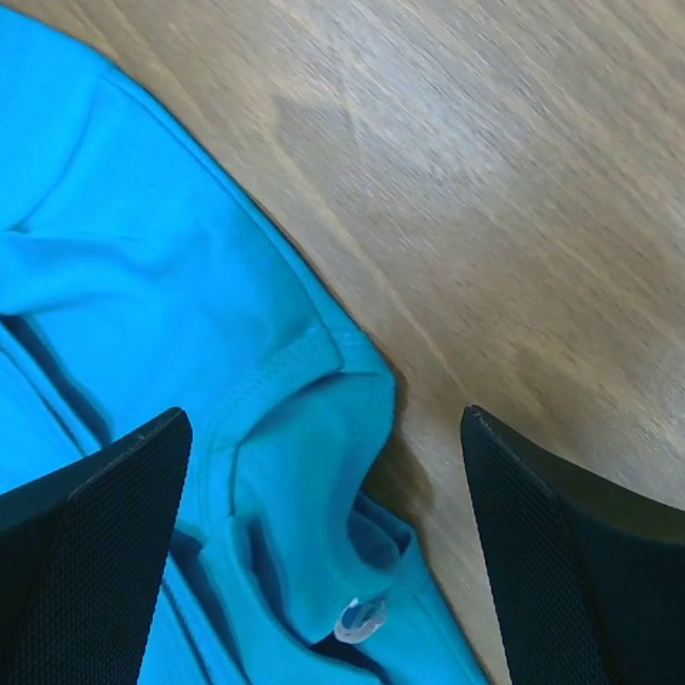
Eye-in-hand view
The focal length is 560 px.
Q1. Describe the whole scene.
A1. A bright blue piece of fabric with stitched seams lies crumpled across a brown wood-grain surface. Two dark, textured gripper fingers reach in from the lower left and lower right corners. A small whitish patch shows on the fabric near the bottom.

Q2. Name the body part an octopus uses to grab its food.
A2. An octopus grabs its food with its sucker-covered arms.

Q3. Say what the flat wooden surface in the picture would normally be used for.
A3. Putting things on

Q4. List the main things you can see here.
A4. Blue fabric, a wooden surface, two dark gripper fingers

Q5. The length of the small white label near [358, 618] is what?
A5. 20mm

